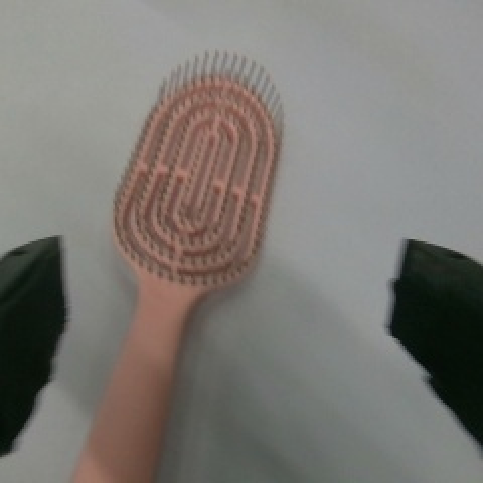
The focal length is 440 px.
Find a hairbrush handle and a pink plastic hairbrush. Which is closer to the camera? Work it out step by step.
Hairbrush handle: at (117, 459), depth ≈ 16.0 cm
Pink plastic hairbrush: at (196, 186), depth ≈ 22.1 cm
Depths: 16.0 < 22.1
Closer to the camera: hairbrush handle
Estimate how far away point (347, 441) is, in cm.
18.3
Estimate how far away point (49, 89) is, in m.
0.24
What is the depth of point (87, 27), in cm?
26.5
